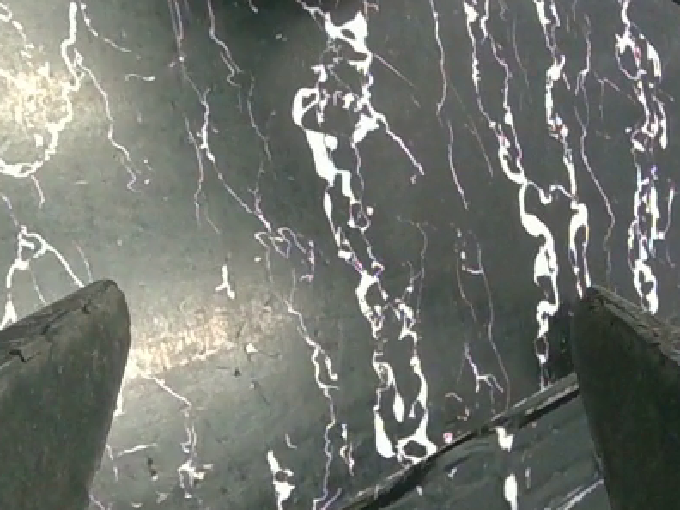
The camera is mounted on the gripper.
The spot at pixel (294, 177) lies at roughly 0.374m from the camera.
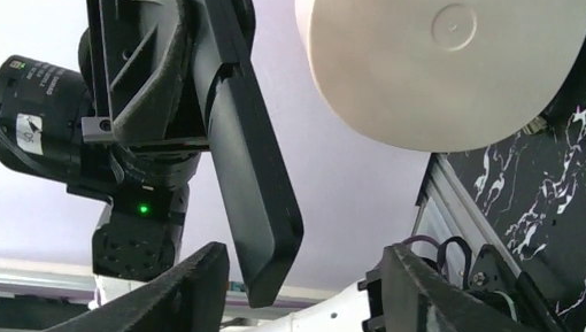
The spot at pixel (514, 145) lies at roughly 0.525m from the camera.
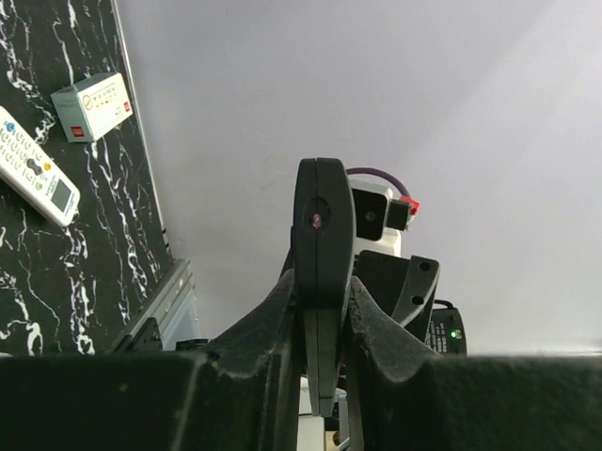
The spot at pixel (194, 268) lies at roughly 0.854m from the camera.
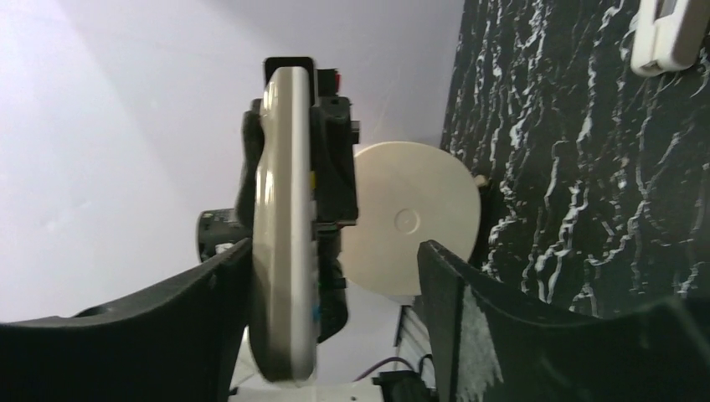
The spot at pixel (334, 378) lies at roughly 0.801m from the camera.
